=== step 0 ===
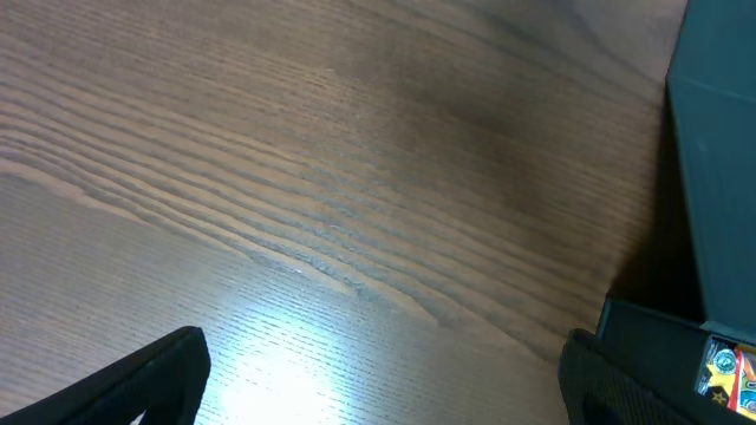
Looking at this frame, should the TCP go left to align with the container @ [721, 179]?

no

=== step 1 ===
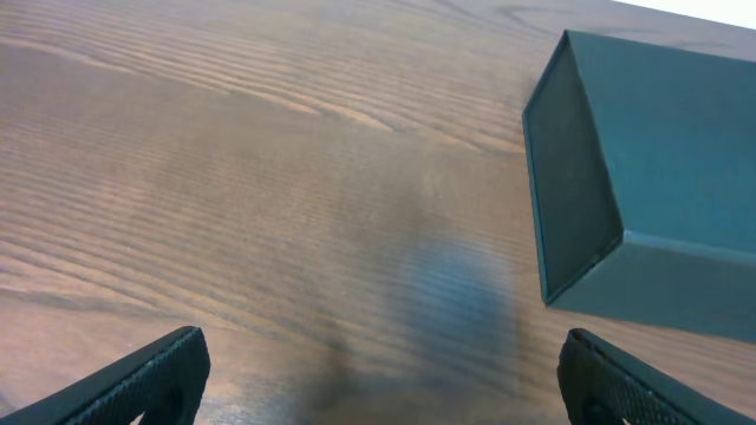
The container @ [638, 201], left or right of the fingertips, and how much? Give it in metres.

0.125m right

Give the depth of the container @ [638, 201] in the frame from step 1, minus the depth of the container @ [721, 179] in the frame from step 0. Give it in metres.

-0.053m

